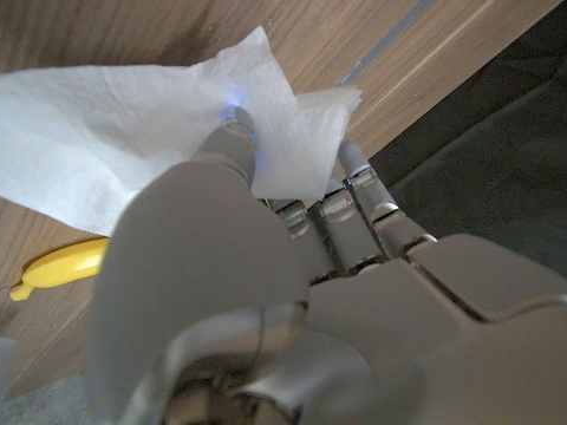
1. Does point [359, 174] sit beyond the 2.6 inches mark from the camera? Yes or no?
yes
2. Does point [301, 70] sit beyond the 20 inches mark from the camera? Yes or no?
no
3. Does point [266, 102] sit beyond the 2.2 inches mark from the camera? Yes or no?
yes
